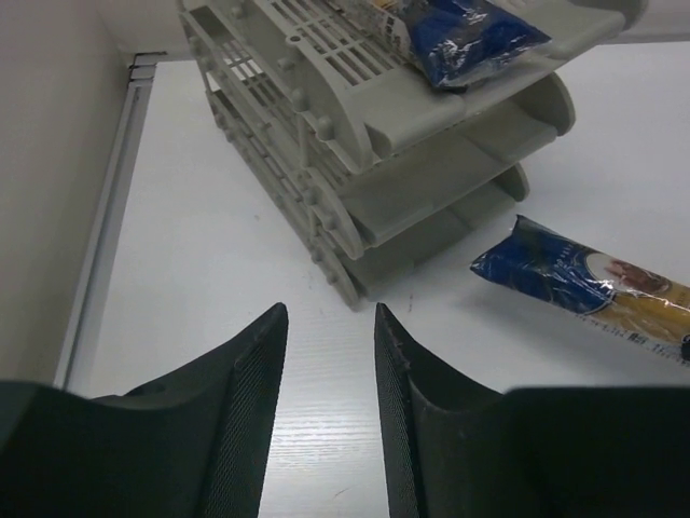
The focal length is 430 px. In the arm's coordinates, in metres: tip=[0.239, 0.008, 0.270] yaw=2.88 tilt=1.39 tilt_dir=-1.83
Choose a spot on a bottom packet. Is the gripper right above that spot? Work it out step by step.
Bottom packet: at (629, 301)
Where the gripper would land: (336, 424)
Offset right in the image ≈ 0.207 m
Offset up in the image ≈ 0.065 m
Image right, in the arm's axes = (cos(yaw), sin(yaw)) = (cos(2.88), sin(2.88)) = (-0.966, 0.259)
Image up, in the arm's axes = (-sin(yaw), cos(yaw)) = (-0.259, -0.966)
Move = offset right × image right + offset up × image up = 0.207 × (-0.966, 0.259) + 0.065 × (-0.259, -0.966) = (-0.217, -0.009) m
Goal = tip + move = (0.239, 0.008) + (-0.217, -0.009) = (0.022, -0.001) m
Length of the move = √((-0.217)² + (-0.009)²) = 0.217 m
Lined up (within 0.02 m)? 0.217 ≥ 0.02, so no
